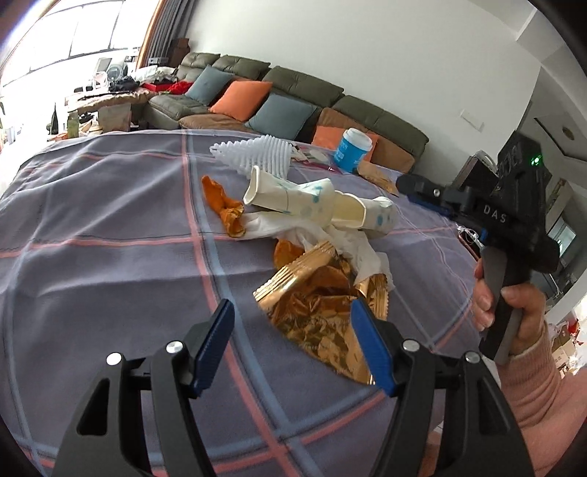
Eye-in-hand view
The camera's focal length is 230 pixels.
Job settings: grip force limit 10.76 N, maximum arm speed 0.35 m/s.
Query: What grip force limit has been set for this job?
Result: The grip force limit is 10.76 N.
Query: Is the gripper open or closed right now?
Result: Open
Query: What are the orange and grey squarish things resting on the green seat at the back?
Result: Sofa cushions
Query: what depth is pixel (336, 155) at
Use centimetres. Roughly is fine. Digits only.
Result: 41
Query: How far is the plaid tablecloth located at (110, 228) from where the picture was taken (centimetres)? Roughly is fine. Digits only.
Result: 13
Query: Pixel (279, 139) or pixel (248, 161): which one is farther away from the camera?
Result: pixel (279, 139)
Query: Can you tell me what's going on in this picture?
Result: A pile of crumpled brown, white and orange items sits on a dark checked tablecloth, with black gripper parts in front, a hand holding a black device at the right, and a sofa with cushions behind.
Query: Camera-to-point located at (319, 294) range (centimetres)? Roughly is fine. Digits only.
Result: 15
